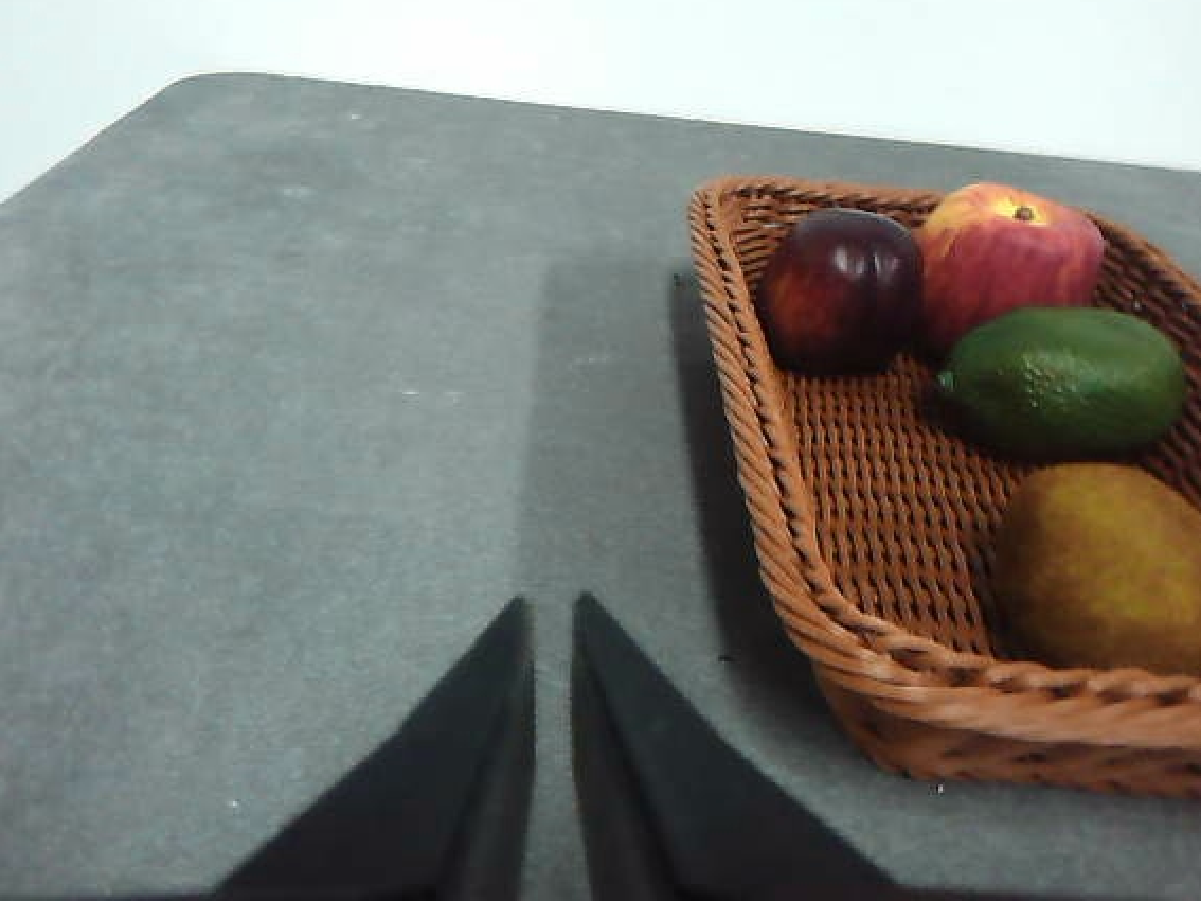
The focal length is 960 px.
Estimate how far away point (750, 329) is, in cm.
32.0
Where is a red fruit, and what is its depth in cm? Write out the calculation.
Pixel: (837, 295)
Edges: (837, 208), (837, 372)
Size in pixels = 372 - 208 = 164 px
Real size: about 6.4 cm
Distance = focal length * real size / size in pixels = 960 * 6.4 / 164 = 37.5 cm
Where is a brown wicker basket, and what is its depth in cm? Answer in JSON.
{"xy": [873, 507], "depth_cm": 32.0}
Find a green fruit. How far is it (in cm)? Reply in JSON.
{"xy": [1049, 382], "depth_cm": 32.5}
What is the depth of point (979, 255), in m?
0.37
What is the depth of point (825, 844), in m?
0.07
